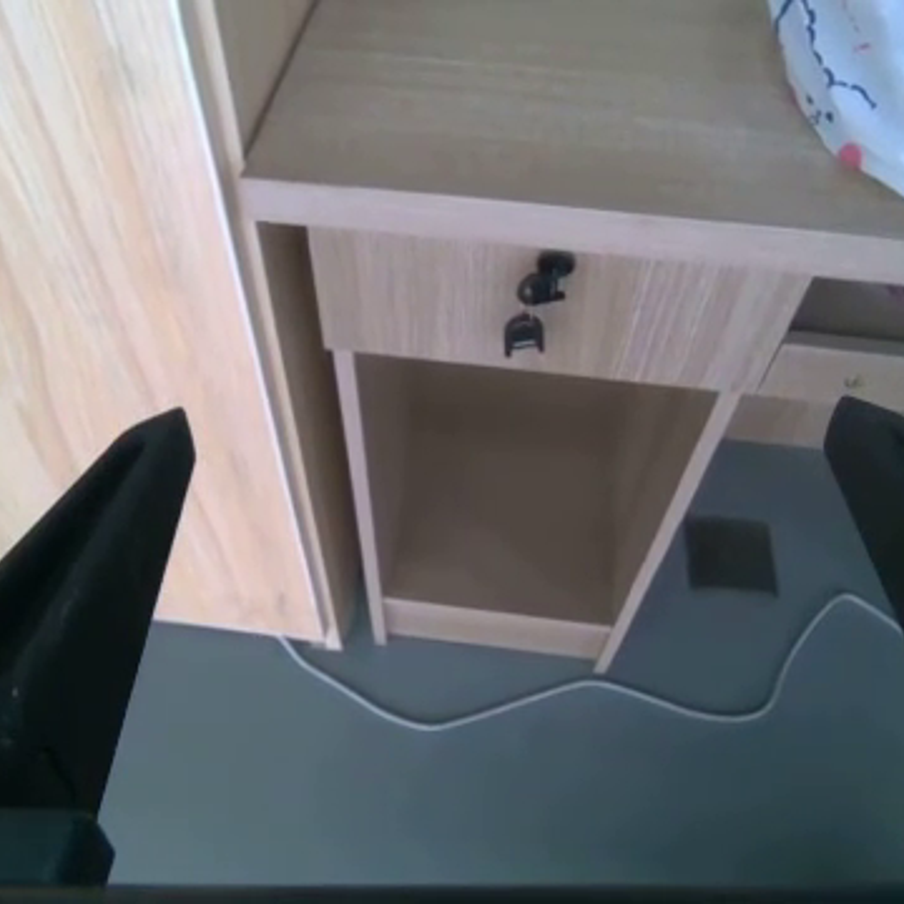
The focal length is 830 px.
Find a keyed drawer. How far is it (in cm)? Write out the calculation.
Position in the image: (656, 322)
Edge pixels: (319, 291), (782, 332)
Size in the image = sqrt((782 - 319)^2 + (332 - 291)^2) = 465 px
Actual size ≈ 27.3 cm
Distance from the camera = focal length * actual size / size in the image = 830 * 27.3 / 465 = 48.7 cm
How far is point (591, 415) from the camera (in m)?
1.060
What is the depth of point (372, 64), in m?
0.477
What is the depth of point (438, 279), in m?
0.471
